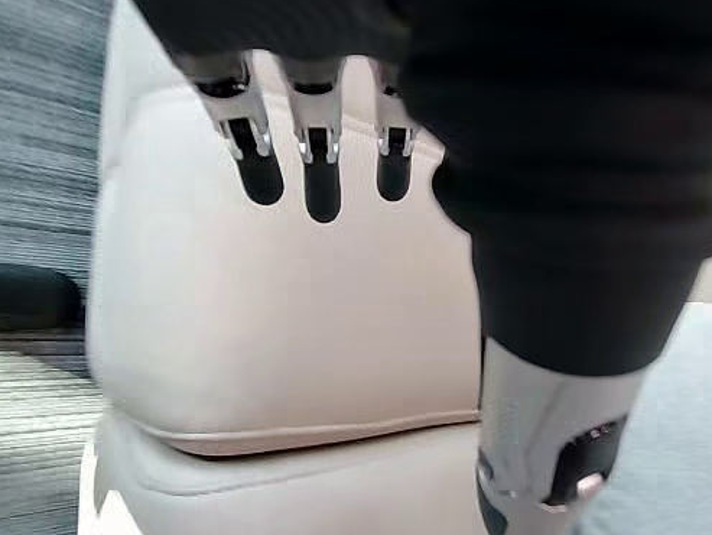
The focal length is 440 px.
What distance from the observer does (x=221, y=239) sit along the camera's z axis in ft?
0.75

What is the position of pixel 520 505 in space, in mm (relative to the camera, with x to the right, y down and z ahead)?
(30, 44, 77)

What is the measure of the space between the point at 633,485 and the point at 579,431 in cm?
31.8

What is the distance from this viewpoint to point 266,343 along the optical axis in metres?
0.22

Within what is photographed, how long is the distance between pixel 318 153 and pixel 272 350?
104 mm

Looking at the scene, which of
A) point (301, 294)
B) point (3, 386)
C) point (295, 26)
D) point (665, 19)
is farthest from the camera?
point (3, 386)

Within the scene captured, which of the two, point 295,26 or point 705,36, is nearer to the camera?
point 705,36

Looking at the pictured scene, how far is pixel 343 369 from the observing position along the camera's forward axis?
0.739 feet

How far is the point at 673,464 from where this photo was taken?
0.930 ft

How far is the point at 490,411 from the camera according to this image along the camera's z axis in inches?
2.88

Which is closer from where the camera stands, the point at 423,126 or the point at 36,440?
the point at 423,126

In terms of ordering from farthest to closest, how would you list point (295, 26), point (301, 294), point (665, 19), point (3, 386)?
point (3, 386) → point (301, 294) → point (295, 26) → point (665, 19)

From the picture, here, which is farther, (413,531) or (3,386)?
(3,386)

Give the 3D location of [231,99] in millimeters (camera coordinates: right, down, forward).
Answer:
(-31, -42, 117)

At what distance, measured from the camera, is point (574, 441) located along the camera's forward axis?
0.07 metres

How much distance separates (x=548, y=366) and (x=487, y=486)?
0.03m

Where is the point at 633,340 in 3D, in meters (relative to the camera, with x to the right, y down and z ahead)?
(0.039, 0.010, 0.058)

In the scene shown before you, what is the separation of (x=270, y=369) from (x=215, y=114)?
0.13 metres

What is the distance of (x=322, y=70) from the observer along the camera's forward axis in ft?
0.38

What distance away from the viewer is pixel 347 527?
223mm

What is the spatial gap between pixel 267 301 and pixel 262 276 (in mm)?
13

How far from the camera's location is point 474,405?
0.28 meters

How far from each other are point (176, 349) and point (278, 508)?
3.74 inches
